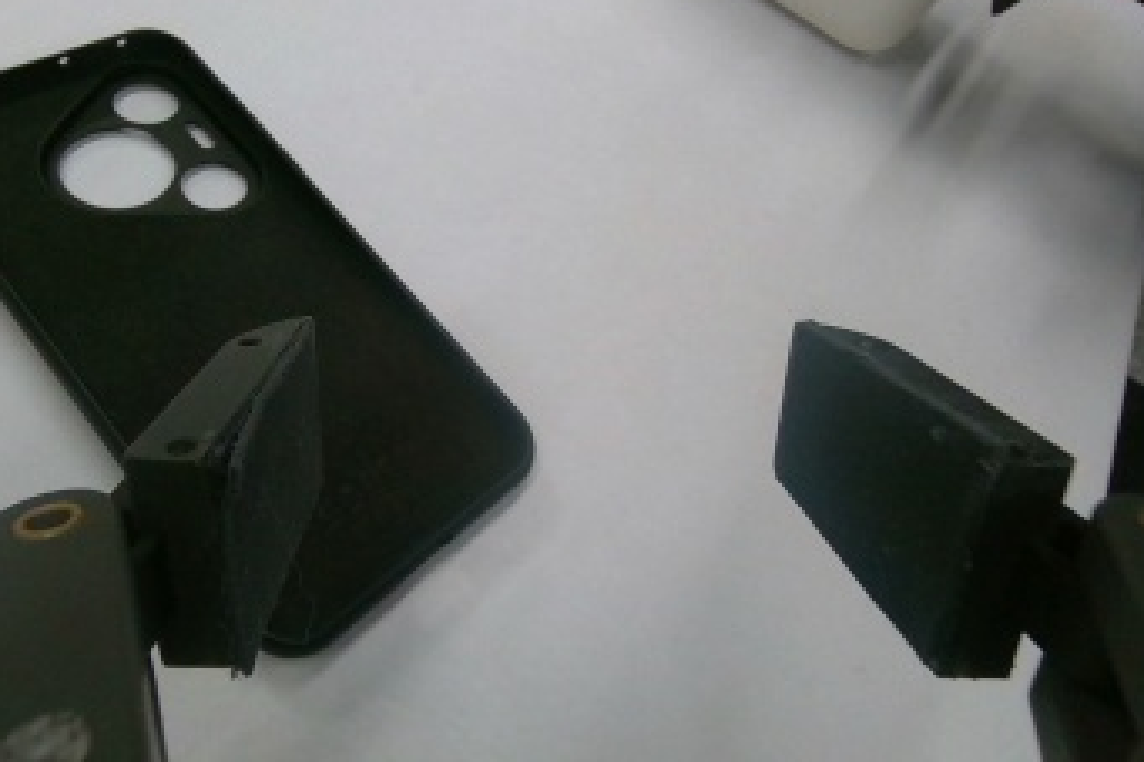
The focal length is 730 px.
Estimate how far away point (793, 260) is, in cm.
24.2
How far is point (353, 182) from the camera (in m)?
0.214
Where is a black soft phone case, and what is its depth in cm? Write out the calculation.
Location: (132, 283)
Endpoints: (82, 401), (326, 206)
Size in pixels = √((326 − 82)² + (401 − 206)²) = 312 px
Physical size ≈ 8.1 cm
Distance = focal length × physical size ÷ size in pixels = 730 × 8.1 ÷ 312 = 19.0 cm
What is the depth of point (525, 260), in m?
0.214
